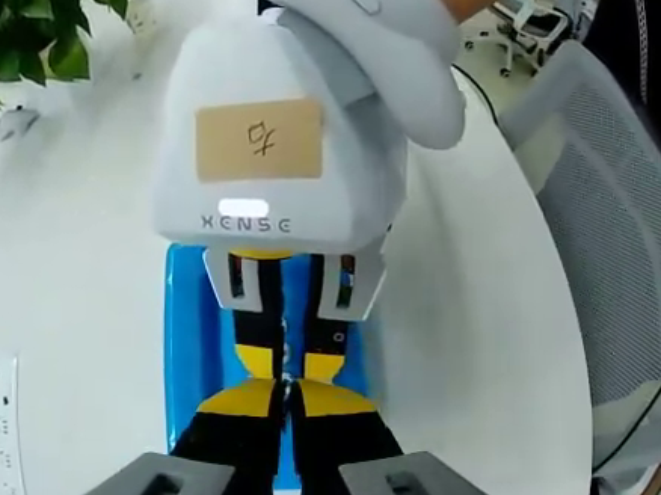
Is point (94, 198) farther from the camera than point (86, 136)? No
Estimate, in the real 3D scene, the distance from point (141, 403) to point (86, 136). Answer in a sentence. A string stretched from point (141, 403) to point (86, 136) would measure 35.5 centimetres.
I need to know which of point (156, 21) and point (141, 403) is farther from the camera. Answer in a sentence. Out of point (156, 21) and point (141, 403), the one further from the camera is point (156, 21).
In this photo, does point (171, 316) lie less than 40 centimetres from the point the shot was taken from? Yes
How far does the camera sit from point (417, 210)? Answer in a sentence. Measured from the camera, point (417, 210) is 28.4 centimetres away.
Estimate the camera's range to point (106, 435). Answer in a sentence. The z-distance from the camera to point (106, 435) is 18.1 centimetres.
